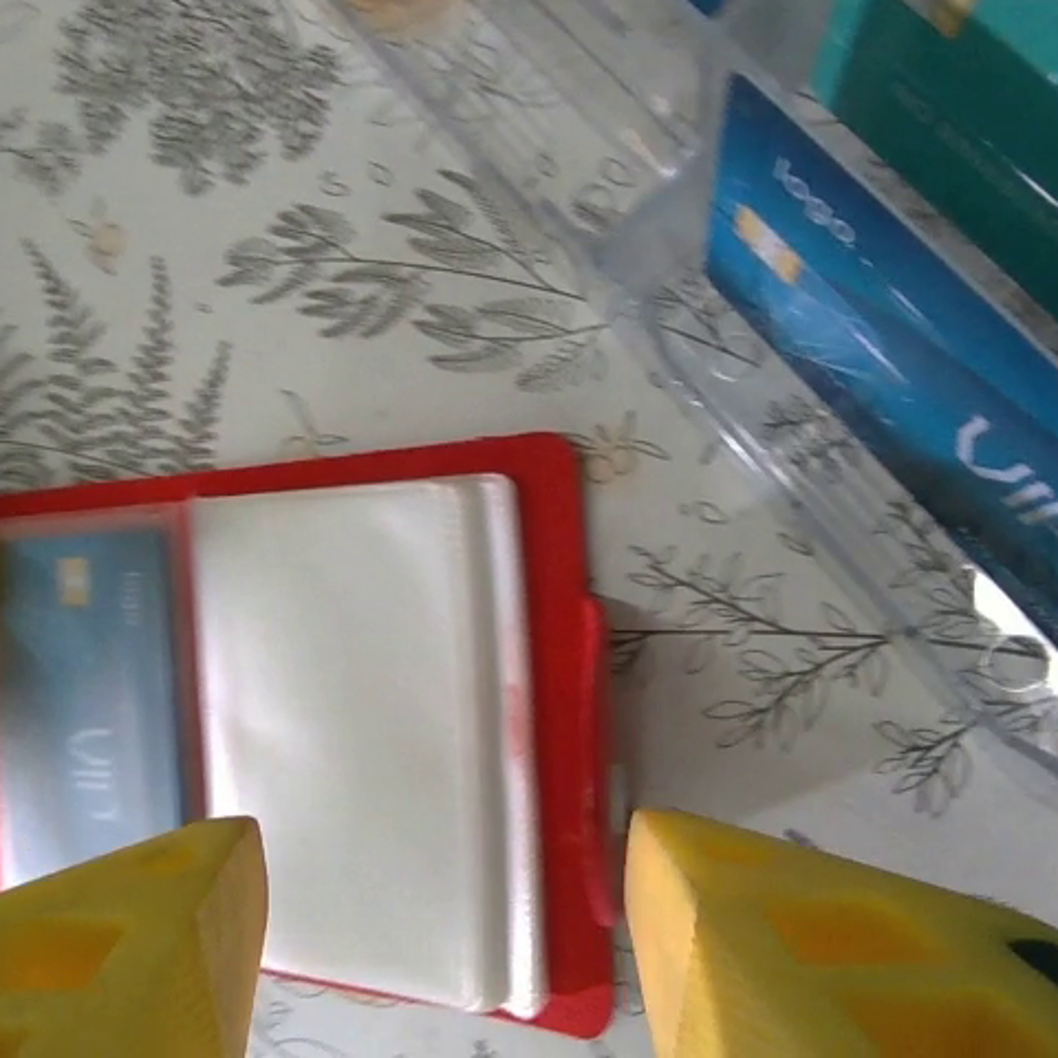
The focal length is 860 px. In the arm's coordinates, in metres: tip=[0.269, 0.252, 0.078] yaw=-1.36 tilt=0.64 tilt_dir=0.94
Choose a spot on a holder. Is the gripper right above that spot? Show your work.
Holder: at (563, 662)
Going straight down, the gripper lands at: (600, 739)
Gap right in the image ≈ -0.007 m
Gap up in the image ≈ 0.013 m
Image right, in the arm's axes = (cos(yaw), sin(yaw)) = (cos(-1.36), sin(-1.36)) = (0.209, -0.978)
Image up, in the arm's axes = (-sin(yaw), cos(yaw)) = (0.978, 0.209)
Move = gap right × image right + gap up × image up = -0.007 × (0.209, -0.978) + 0.013 × (0.978, 0.209) = (0.011, 0.010) m
New position = tip + move = (0.269, 0.252) + (0.011, 0.010) = (0.280, 0.262) m
Length of the move = √(0.011² + 0.010²) = 0.015 m
Lined up (within 0.02 m)? 0.015 < 0.02, so yes
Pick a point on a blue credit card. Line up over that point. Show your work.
Blue credit card: at (89, 702)
Going straight down, the gripper lands at: (600, 739)
Gap right in the image ≈ -0.118 m
Gap up in the image ≈ 0.000 m
Image right, in the arm's axes = (cos(yaw), sin(yaw)) = (cos(-1.36), sin(-1.36)) = (0.209, -0.978)
Image up, in the arm's axes = (-sin(yaw), cos(yaw)) = (0.978, 0.209)
Move = gap right × image right + gap up × image up = -0.118 × (0.209, -0.978) + 0.000 × (0.978, 0.209) = (-0.025, 0.115) m
New position = tip + move = (0.269, 0.252) + (-0.025, 0.115) = (0.244, 0.367) m
Length of the move = √((-0.025)² + 0.115²) = 0.118 m
Lined up before the move (within 0.02 m)? 0.118 ≥ 0.02, so no
